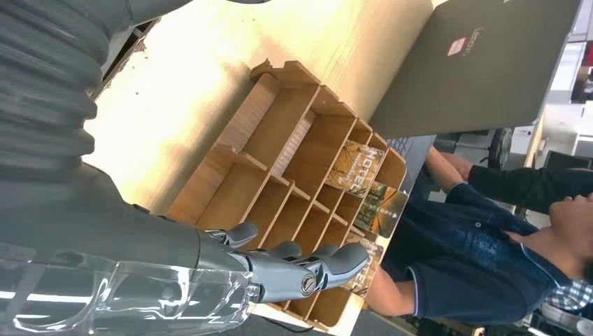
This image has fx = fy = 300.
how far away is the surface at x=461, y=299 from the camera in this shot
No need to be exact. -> 60 cm or so.
